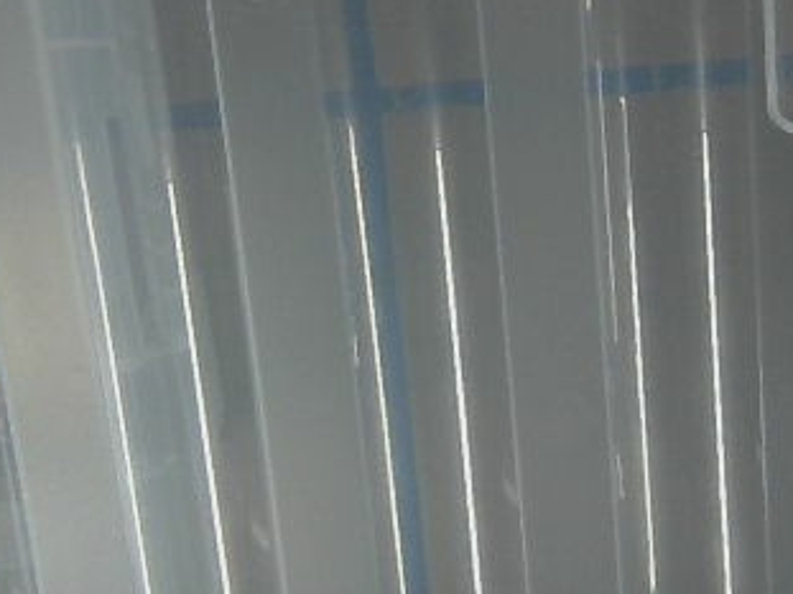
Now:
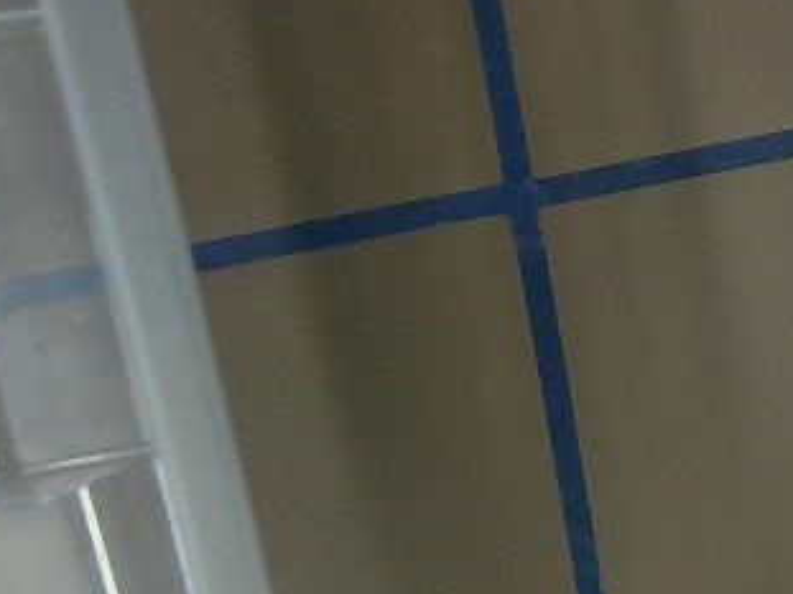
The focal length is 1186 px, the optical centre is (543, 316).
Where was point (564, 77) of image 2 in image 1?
out of view
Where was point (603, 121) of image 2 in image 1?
out of view
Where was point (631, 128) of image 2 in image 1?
out of view
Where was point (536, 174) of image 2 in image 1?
out of view
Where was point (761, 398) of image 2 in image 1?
out of view
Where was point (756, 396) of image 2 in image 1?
out of view
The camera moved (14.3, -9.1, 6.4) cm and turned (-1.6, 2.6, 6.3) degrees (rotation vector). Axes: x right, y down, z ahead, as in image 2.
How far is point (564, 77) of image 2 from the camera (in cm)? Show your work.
In image 1: out of view, so can't triangulate
Depth ≈ 39.7 cm
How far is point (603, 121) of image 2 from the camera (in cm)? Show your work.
In image 1: out of view, so can't triangulate
Depth ≈ 40.2 cm
